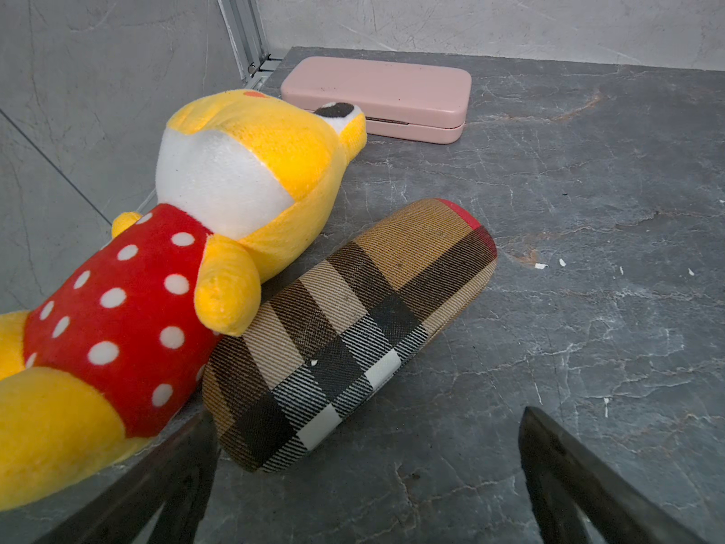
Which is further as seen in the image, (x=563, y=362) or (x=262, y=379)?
(x=563, y=362)

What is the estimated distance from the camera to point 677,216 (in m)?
0.20

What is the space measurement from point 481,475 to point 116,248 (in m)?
0.17

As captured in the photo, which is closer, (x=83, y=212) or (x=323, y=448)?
(x=323, y=448)

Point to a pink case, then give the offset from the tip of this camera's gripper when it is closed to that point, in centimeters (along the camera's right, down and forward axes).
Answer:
[377,96], offset (1.0, -17.9, 14.3)

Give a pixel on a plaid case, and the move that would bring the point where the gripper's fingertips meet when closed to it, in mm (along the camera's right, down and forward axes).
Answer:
(348, 330), offset (-8, -24, 35)

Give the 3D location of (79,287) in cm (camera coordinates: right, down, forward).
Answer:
(-10.5, 0.5, 11.5)

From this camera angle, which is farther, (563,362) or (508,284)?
(508,284)

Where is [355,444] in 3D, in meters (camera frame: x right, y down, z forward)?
(-0.003, 0.072, 0.139)

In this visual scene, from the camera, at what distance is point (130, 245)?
0.407ft

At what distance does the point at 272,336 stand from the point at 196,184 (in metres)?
0.07

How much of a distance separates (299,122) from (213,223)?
0.196ft

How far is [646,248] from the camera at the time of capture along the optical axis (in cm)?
18.6

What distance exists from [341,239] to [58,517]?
0.571 feet

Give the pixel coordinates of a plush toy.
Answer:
(146, 282)

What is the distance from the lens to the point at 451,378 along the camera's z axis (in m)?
0.15

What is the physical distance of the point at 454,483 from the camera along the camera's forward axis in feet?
0.42

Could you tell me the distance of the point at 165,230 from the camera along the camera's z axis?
12.9cm

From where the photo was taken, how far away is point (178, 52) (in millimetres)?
314

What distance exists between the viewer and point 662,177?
218mm
